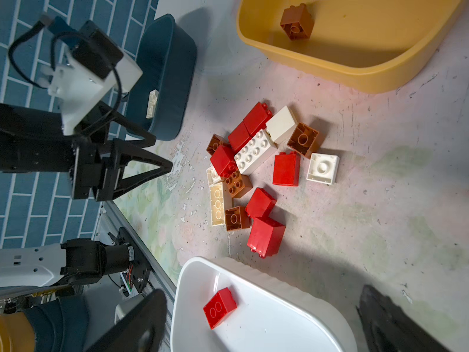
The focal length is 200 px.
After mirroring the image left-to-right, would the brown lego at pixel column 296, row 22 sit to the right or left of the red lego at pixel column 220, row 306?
Left
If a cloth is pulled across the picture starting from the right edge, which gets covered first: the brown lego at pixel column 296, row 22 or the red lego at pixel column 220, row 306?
The brown lego
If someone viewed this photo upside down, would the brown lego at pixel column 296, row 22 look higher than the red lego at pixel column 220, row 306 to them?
No
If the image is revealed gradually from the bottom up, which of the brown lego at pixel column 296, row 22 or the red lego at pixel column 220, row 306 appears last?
The brown lego
